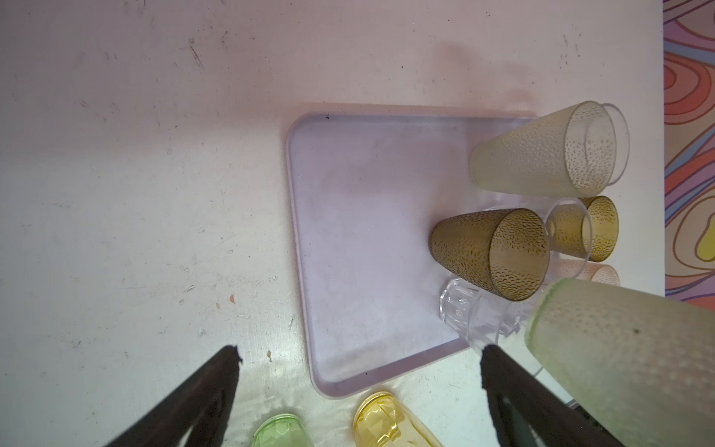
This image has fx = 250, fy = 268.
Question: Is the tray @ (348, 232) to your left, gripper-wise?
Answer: yes

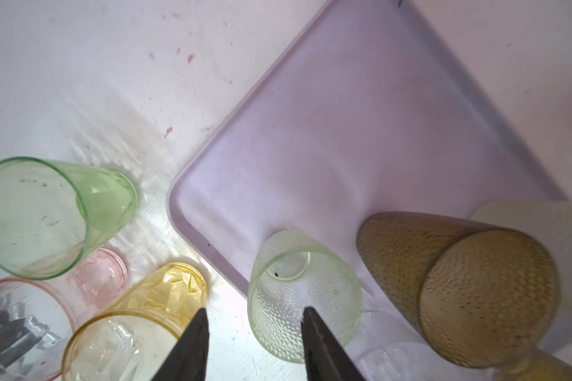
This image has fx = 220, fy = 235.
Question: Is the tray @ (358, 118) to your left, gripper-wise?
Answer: no

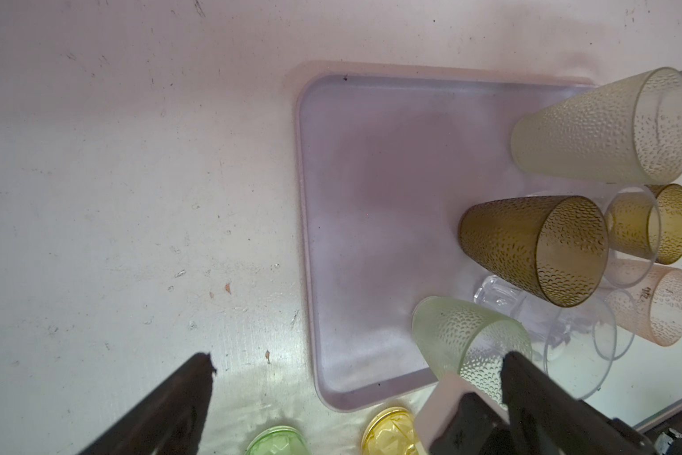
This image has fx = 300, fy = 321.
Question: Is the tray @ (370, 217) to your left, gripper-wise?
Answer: no

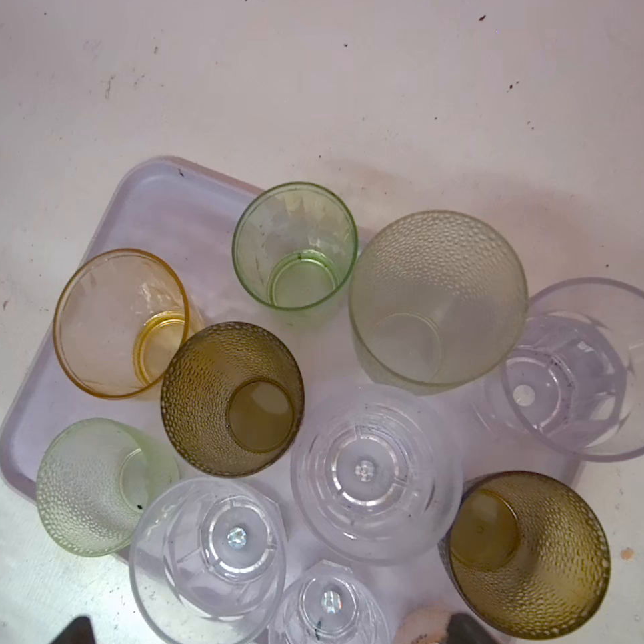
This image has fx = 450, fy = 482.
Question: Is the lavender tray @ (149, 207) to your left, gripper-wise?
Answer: yes

